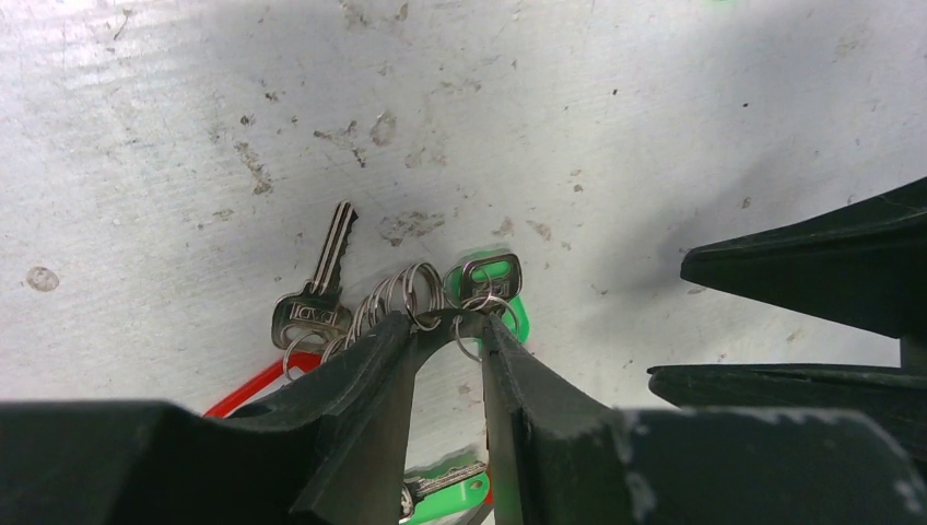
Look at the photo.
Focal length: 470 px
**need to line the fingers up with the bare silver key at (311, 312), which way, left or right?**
Pretty sure it's left.

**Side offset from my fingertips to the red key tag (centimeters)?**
5.9 centimetres left, roughly.

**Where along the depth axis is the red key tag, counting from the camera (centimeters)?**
15.7 centimetres from the camera.

